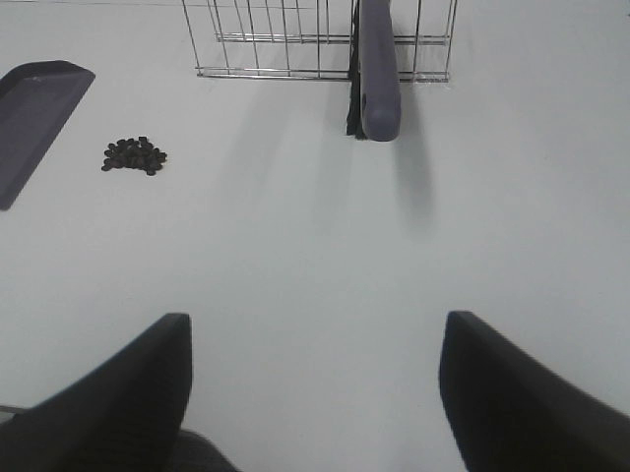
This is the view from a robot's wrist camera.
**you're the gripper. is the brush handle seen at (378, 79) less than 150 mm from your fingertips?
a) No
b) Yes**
a

